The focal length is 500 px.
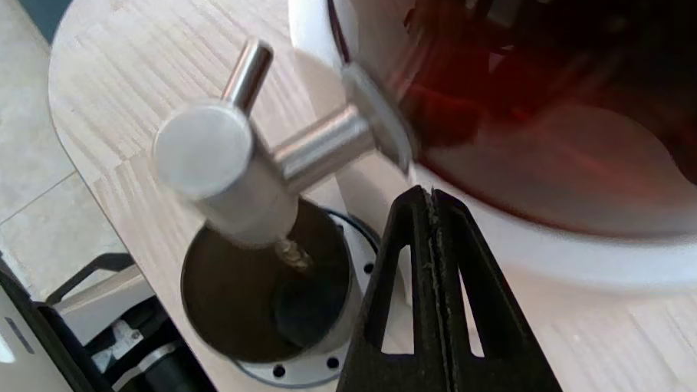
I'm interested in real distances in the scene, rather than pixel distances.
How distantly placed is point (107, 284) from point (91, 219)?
1.083 ft

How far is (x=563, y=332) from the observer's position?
345 millimetres

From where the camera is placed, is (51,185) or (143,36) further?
(51,185)

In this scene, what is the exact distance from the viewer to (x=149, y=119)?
17.08 inches

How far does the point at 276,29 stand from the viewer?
44.7cm

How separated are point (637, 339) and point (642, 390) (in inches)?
1.38

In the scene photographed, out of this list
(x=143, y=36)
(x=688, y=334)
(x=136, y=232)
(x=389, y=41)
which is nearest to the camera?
(x=389, y=41)

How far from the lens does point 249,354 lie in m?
0.204

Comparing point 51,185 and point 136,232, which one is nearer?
point 136,232

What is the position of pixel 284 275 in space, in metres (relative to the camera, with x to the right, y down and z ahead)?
(-0.027, 0.034, 0.213)

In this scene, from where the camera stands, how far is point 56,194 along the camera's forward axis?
4.107 ft

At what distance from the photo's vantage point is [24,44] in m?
1.401

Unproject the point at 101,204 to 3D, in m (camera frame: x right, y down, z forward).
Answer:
(-0.199, 0.007, 0.414)

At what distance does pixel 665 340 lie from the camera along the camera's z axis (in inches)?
13.22

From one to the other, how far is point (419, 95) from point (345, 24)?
40mm

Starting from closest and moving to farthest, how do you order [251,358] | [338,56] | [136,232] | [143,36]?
[338,56] < [251,358] < [136,232] < [143,36]

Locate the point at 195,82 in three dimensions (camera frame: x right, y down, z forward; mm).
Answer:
(-130, -96, 439)

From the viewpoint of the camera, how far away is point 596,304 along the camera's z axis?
0.349 meters

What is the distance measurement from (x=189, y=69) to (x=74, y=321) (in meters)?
0.681

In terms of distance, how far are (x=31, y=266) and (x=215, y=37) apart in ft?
3.384

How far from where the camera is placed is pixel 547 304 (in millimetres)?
352

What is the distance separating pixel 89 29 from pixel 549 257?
473mm

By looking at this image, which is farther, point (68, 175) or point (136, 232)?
point (68, 175)
